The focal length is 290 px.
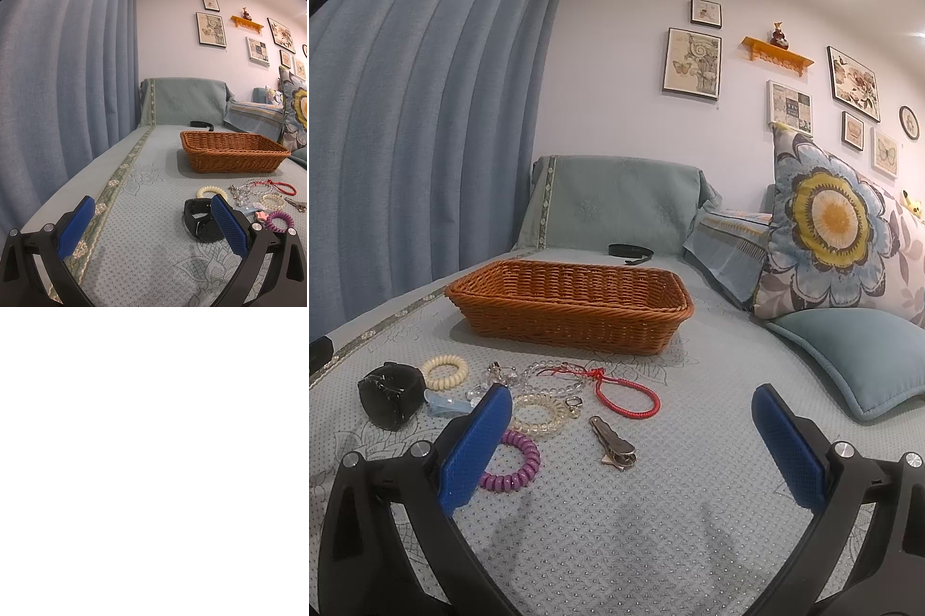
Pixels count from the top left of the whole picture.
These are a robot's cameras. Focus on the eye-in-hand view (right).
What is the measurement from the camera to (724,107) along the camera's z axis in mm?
1195

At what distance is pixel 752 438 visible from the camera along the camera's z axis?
20.4 centimetres

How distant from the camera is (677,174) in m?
1.210

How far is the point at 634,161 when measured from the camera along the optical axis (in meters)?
1.210

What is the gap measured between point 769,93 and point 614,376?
172.0 centimetres

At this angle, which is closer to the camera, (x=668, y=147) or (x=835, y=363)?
(x=835, y=363)

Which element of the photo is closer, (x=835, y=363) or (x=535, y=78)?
(x=835, y=363)

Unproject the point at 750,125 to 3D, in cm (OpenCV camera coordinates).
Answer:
(69.2, -97.2, 121.6)

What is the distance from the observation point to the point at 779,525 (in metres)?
0.123

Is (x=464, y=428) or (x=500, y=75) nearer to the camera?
(x=464, y=428)

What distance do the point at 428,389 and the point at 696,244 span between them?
3.455ft

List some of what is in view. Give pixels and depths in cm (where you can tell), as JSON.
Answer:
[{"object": "black strap", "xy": [631, 251], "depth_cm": 113.9}, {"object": "black watch", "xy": [391, 394], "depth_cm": 16.7}, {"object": "brown wicker basket", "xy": [569, 305], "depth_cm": 28.3}, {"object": "cream coil band", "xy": [446, 372]}, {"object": "flowered cushion", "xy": [840, 227], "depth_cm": 37.3}, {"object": "red cord", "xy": [631, 402]}]

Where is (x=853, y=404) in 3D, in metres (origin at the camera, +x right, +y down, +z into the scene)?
(0.267, 0.112, 0.238)

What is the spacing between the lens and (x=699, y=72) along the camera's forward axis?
44.10 inches

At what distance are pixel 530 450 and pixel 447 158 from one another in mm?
881

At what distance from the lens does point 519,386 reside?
25.1cm

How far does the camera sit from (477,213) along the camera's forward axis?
2.963 ft

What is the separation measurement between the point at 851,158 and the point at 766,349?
1769 millimetres
